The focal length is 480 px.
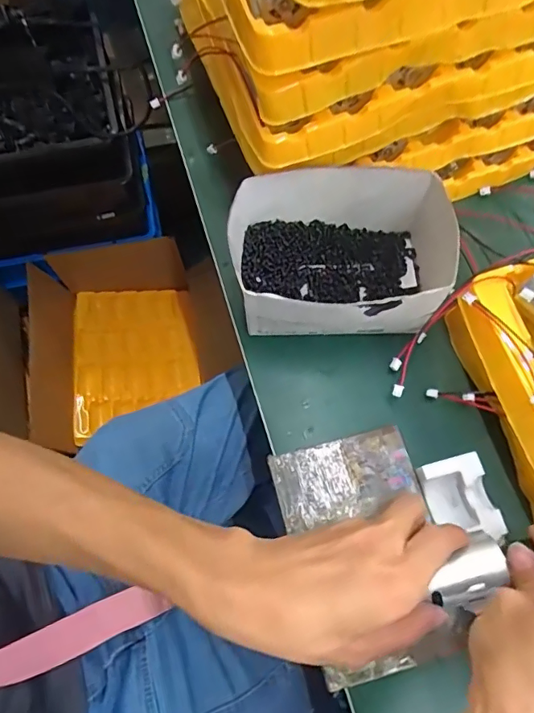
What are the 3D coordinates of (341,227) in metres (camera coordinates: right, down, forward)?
(0.062, -0.108, 0.406)

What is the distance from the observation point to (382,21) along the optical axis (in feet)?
0.864

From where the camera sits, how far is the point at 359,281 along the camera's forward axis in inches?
15.49

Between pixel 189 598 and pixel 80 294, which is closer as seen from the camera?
pixel 189 598

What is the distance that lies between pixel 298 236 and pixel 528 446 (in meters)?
0.230

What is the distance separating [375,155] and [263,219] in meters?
0.101

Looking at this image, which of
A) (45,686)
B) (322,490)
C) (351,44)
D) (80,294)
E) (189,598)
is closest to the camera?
(189,598)

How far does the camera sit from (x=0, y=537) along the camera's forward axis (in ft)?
0.921

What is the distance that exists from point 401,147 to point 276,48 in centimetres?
16.2

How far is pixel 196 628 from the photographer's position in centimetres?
45.1

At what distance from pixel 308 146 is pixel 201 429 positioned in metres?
0.295

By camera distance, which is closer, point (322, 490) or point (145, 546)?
point (145, 546)

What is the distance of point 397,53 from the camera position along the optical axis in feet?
0.938

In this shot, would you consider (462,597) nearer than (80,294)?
Yes

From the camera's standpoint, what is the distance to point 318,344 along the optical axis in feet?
1.279

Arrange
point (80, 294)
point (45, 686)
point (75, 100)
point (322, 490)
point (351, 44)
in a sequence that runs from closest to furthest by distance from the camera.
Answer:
1. point (351, 44)
2. point (322, 490)
3. point (45, 686)
4. point (75, 100)
5. point (80, 294)

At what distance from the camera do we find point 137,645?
429 millimetres

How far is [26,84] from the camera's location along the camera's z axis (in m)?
0.745

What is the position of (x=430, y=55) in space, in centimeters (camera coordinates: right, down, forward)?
(10.1, -18.5, 29.7)

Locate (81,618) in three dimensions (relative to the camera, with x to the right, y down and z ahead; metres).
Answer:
(-0.150, 0.211, 0.391)

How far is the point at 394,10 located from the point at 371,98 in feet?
0.205

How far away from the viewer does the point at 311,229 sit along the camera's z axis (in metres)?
0.404

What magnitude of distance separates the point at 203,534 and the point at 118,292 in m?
0.866
